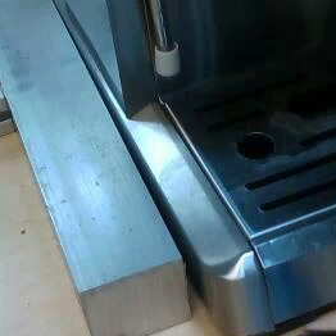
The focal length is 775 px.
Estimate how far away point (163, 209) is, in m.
0.39
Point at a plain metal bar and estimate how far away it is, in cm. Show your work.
Location: (68, 153)
Endpoints: (17, 127), (100, 97)
Size in the image = √((100 - 17)² + (127 - 97)²) = 88 px
Actual size ≈ 5.0 cm
Depth = focal length × actual size / size in the image = 775 × 5.0 / 88 = 44.0 cm
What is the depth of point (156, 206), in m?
0.39
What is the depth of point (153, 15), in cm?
38.2
